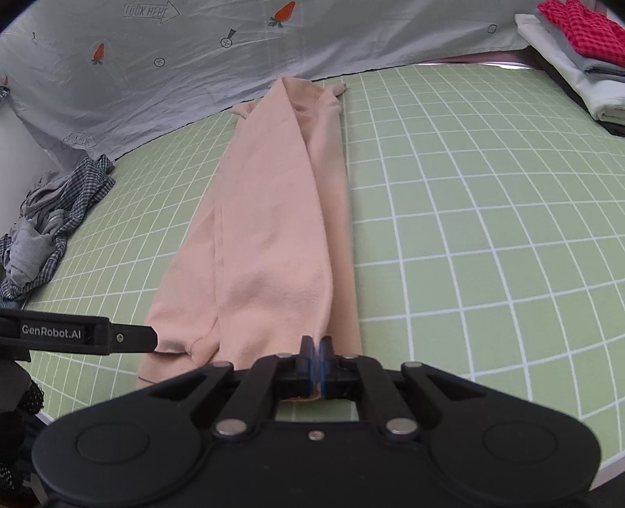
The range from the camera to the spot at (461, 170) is 257 millimetres.
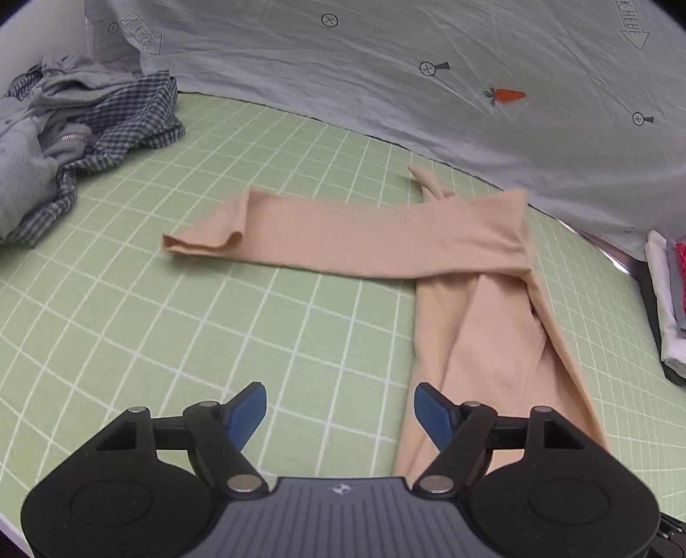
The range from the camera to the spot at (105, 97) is 304 millimetres.
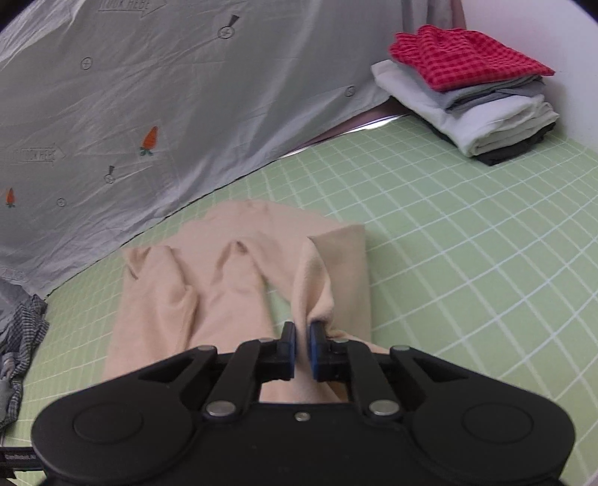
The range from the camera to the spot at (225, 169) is 567 millimetres.
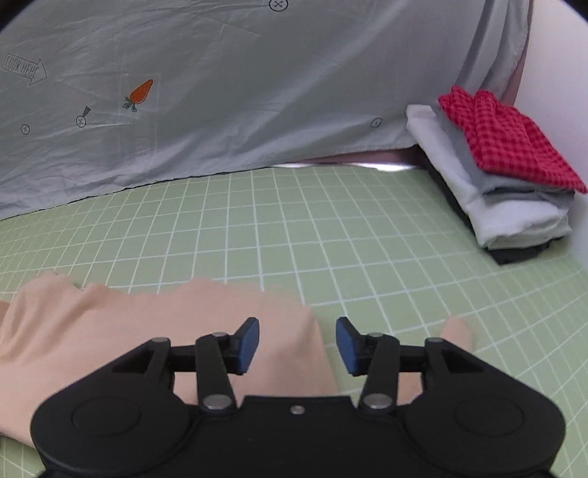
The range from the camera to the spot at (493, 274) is 306 millimetres.
